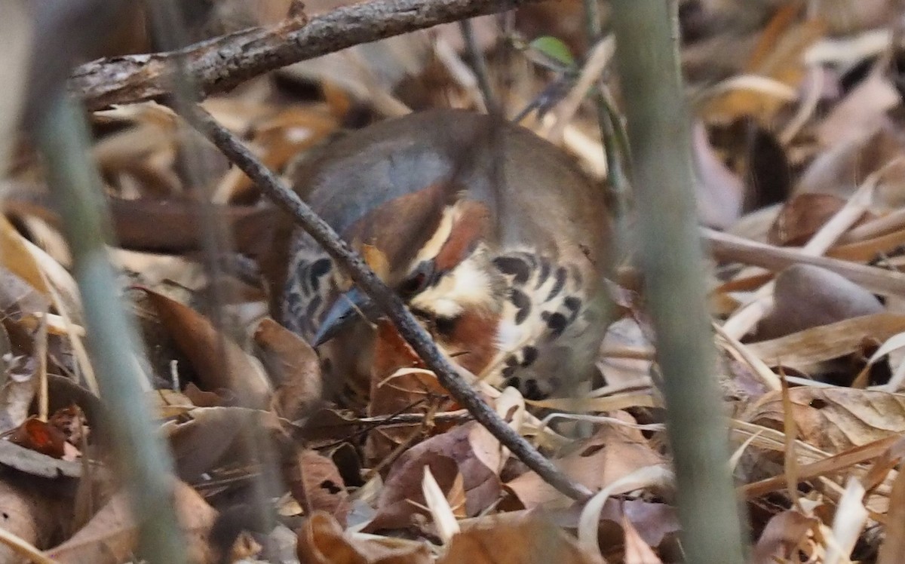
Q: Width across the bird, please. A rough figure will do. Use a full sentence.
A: A gripper closing on the bird needs an opening of about 0.10 m.
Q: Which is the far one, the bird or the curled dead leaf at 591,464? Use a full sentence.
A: In this photo, of the bird and the curled dead leaf at 591,464, the more distant one is the bird.
